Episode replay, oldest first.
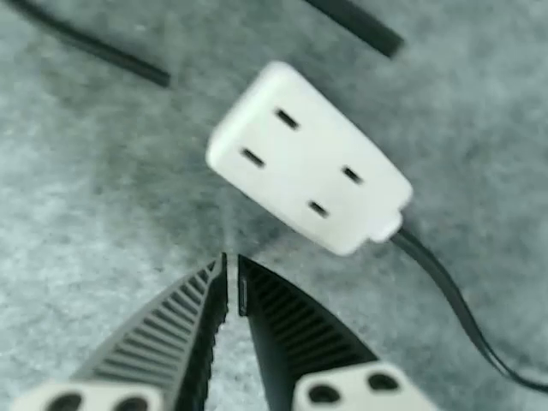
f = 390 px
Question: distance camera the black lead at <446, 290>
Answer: 0.129 m

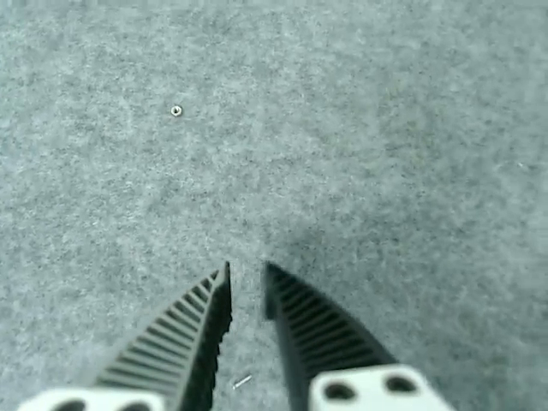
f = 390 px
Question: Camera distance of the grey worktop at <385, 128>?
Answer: 0.197 m

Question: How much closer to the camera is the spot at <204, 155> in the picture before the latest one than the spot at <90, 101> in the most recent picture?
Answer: 0.088 m

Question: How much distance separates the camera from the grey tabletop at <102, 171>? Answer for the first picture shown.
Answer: 0.113 m

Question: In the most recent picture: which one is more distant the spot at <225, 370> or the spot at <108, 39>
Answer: The spot at <108, 39>

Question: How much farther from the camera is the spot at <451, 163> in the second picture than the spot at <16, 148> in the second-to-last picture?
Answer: 0.084 m

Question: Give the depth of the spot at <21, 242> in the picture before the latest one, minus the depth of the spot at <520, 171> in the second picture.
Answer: -0.072 m

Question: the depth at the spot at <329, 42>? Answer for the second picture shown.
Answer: 0.208 m

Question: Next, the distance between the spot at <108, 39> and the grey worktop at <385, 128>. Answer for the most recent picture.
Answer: 0.154 m

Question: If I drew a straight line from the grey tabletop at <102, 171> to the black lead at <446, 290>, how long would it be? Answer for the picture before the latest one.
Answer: 0.115 m

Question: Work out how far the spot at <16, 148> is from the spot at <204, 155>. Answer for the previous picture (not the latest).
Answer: 0.053 m

